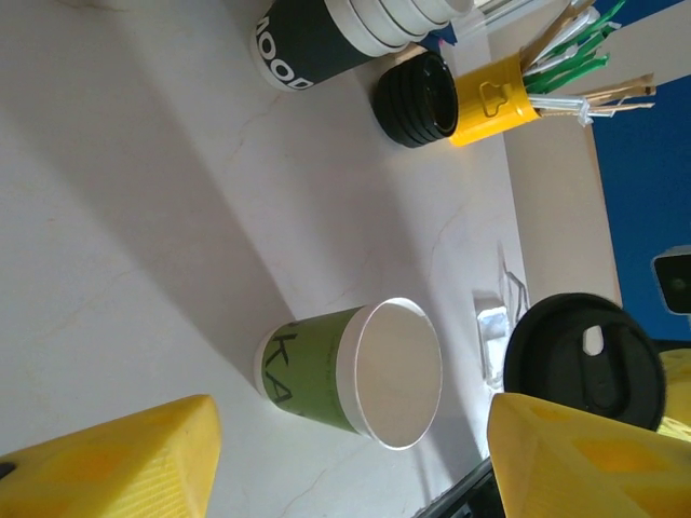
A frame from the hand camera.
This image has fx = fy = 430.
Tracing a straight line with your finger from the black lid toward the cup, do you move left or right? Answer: left
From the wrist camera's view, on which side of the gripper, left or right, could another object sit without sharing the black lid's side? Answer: left
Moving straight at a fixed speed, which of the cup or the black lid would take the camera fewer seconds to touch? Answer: the black lid
